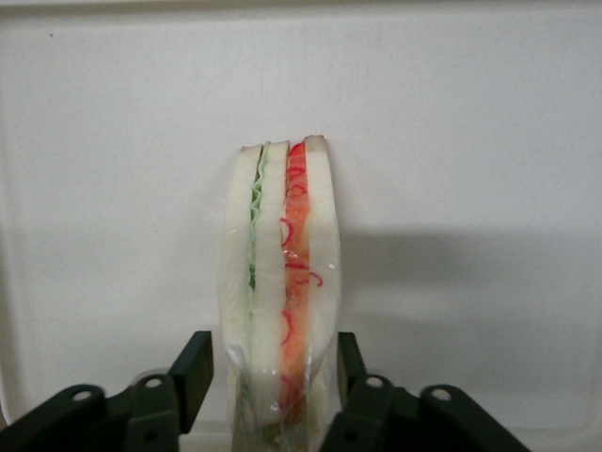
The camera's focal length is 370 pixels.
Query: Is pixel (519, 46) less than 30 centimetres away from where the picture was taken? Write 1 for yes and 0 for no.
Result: 1
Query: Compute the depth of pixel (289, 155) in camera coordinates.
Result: 19 centimetres
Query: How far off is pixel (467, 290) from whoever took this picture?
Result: 21 centimetres
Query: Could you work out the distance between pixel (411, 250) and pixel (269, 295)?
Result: 10 centimetres
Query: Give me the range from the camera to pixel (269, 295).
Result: 15 centimetres
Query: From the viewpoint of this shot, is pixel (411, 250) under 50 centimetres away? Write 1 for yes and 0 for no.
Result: 1
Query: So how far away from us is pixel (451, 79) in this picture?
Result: 19 centimetres
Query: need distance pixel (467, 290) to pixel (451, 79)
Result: 12 centimetres
